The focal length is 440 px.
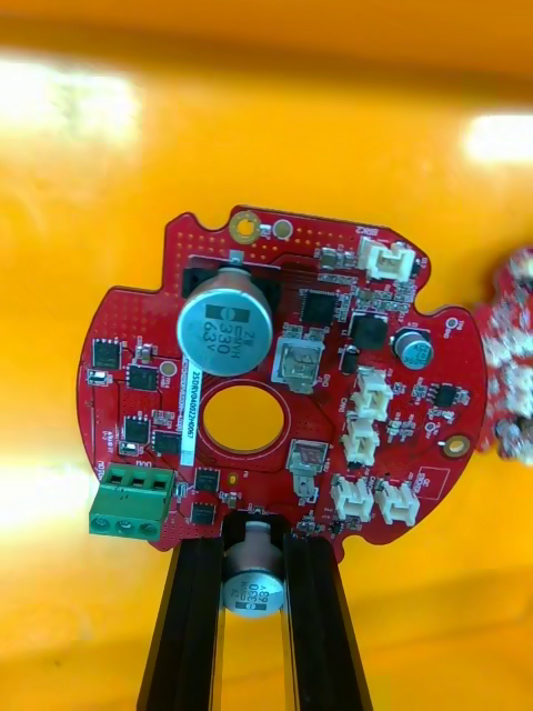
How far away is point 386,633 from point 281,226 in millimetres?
221

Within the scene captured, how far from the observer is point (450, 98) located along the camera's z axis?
0.14 metres

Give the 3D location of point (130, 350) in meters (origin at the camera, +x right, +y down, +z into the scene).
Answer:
(-0.037, 0.002, 0.128)

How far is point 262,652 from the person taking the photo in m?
0.21

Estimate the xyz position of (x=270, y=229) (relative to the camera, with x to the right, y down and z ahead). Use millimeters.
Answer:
(4, -34, 128)

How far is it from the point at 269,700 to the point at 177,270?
0.21m

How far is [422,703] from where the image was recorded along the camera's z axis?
0.21 metres

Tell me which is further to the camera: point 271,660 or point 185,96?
point 271,660

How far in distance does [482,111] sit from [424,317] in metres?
0.07

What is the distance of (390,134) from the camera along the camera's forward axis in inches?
5.35

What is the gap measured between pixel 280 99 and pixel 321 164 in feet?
0.07

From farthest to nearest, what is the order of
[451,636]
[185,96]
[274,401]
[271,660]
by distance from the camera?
[451,636], [271,660], [274,401], [185,96]

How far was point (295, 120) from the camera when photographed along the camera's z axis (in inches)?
5.06

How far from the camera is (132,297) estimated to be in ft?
0.43

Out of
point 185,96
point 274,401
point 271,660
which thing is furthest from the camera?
point 271,660

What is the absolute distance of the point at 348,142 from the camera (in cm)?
13.4

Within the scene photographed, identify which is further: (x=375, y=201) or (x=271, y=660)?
(x=271, y=660)

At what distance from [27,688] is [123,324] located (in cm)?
17.4

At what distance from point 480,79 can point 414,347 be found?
0.285 ft

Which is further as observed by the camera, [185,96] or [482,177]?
[482,177]

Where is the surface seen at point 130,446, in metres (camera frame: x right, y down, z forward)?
(-0.040, 0.032, 0.139)

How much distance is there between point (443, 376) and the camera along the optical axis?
0.14 m

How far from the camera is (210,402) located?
0.14 m
